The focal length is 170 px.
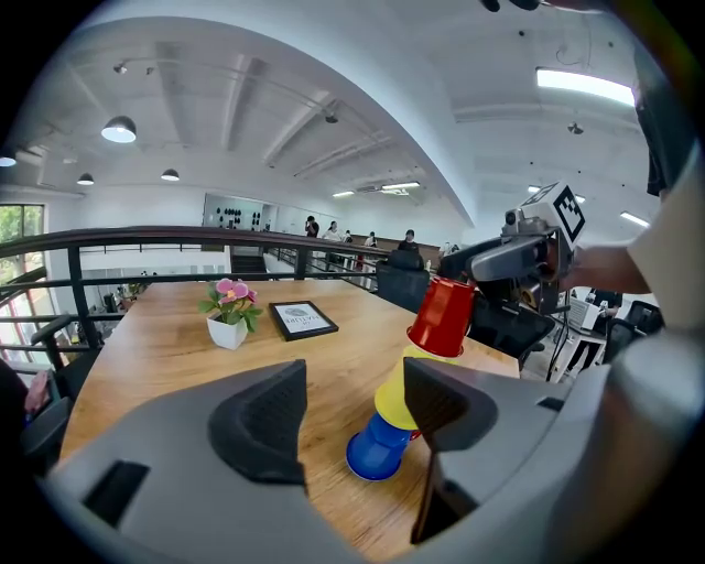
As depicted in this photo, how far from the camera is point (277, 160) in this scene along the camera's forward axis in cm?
433.1

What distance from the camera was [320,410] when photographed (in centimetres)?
21.5

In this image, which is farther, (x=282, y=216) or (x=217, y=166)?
(x=282, y=216)

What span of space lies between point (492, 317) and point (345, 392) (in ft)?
3.503

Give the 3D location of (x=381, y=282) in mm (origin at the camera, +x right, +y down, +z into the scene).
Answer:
(252, 20, 1432)

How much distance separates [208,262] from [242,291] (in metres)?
4.950

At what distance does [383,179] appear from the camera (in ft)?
14.643

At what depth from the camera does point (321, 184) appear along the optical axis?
5584mm

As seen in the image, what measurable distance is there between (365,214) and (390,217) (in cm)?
91.5

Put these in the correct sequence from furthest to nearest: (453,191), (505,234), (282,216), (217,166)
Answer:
1. (282,216)
2. (217,166)
3. (453,191)
4. (505,234)

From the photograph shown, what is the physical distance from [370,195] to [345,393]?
20.418ft

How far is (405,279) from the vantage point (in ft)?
4.627

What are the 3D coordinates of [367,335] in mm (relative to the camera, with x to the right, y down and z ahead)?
(42, 161, 468)

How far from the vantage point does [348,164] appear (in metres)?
4.229

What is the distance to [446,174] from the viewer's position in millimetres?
1916

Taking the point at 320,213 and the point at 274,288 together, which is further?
the point at 320,213

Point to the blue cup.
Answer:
[379,447]

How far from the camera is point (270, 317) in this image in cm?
45.2
